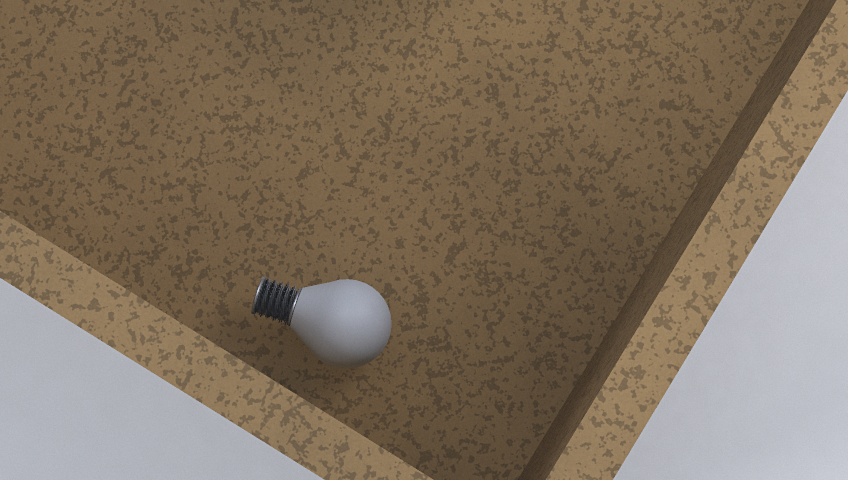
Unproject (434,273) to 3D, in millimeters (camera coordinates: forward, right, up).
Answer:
(620, 3, -10)

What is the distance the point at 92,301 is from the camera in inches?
19.75

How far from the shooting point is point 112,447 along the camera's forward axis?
24.30 inches

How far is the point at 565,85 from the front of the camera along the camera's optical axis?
626 mm

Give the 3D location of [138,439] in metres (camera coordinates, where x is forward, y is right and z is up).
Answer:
(0.618, -0.083, -0.058)

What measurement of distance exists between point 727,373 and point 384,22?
145 millimetres

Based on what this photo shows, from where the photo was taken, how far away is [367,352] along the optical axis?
1.961ft

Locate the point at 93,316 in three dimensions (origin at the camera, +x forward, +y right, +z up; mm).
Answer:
(501, -78, -18)

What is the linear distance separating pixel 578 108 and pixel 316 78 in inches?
3.07

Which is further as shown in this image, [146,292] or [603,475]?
[146,292]

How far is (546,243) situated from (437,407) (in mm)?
58

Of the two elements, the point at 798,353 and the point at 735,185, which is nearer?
the point at 735,185

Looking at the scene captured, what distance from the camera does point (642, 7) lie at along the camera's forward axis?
629mm

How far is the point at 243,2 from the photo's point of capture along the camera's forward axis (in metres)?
0.628

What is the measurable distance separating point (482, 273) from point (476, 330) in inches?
0.66

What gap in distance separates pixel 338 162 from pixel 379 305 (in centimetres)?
5.0

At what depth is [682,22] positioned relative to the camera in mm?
629

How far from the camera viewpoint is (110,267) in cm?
62.0

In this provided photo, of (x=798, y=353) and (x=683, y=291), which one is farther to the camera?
(x=798, y=353)

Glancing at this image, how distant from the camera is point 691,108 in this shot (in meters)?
0.626

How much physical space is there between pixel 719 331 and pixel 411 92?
0.377 feet
